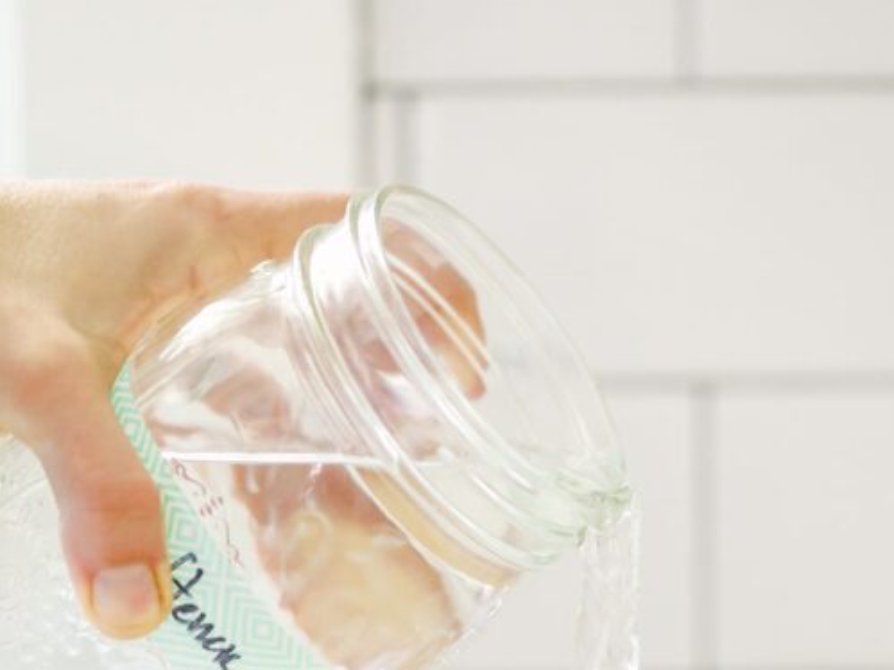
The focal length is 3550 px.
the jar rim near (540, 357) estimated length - 0.081 metres.
